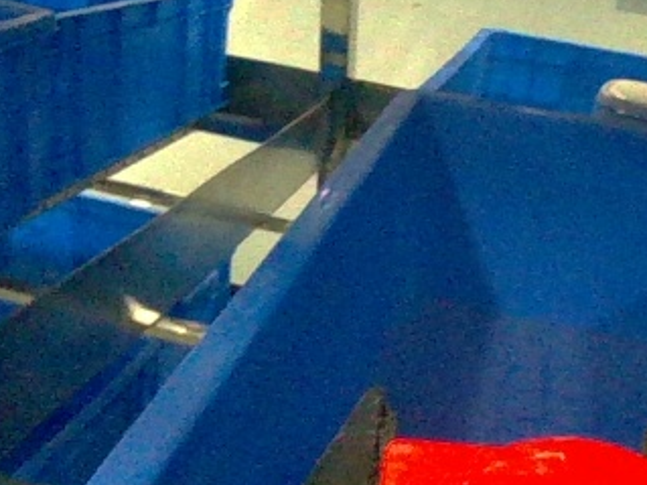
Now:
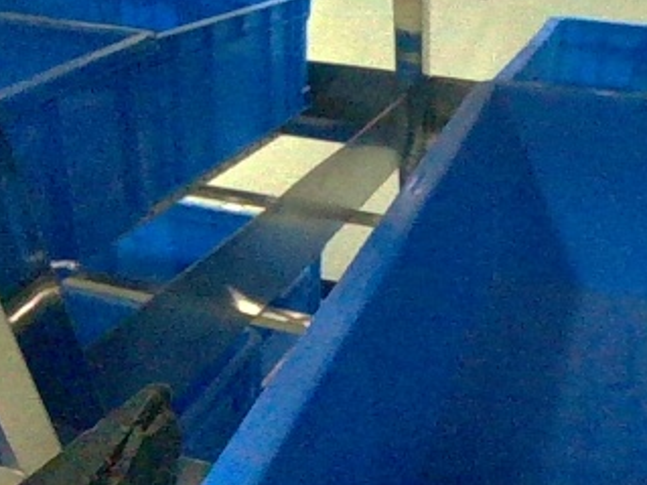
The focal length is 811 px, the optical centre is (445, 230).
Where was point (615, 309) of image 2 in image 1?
[532, 336]
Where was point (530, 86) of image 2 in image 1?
[456, 98]
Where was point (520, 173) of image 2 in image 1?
[440, 189]
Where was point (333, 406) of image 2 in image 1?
[207, 455]
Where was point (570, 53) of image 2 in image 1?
[500, 67]
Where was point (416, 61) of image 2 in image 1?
[341, 64]
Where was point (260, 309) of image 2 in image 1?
[156, 317]
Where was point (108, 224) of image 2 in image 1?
out of view
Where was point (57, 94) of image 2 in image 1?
out of view
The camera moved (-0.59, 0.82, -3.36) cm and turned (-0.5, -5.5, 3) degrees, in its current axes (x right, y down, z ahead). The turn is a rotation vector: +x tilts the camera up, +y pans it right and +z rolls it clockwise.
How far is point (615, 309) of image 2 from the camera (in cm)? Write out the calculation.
Same point in image 1: (532, 336)
Lens distortion: small
With the camera's turn undone = (532, 336) rotated by (0.5, 5.5, -3) degrees = (617, 324)
Shift in y = 324 - 309 = 15 px
Pixels from centre = 324 - 230 = 94 px
Depth = (focal length × move down - pixels from centre × move ahead) / shift = (811 × 0.82 - 94 × (-3.36)) / 15 = (665.02 - (-315.84)) / 15 = 980.86 / 15 = 65.4 cm
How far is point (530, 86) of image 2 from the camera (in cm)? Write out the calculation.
Same point in image 1: (456, 98)
Lens distortion: small
With the camera's turn undone = (456, 98) rotated by (0.5, 5.5, -3) degrees = (527, 88)
Shift in x = 527 - 530 = -3 px, too small to triangulate
Depth ≈ 62.1 cm
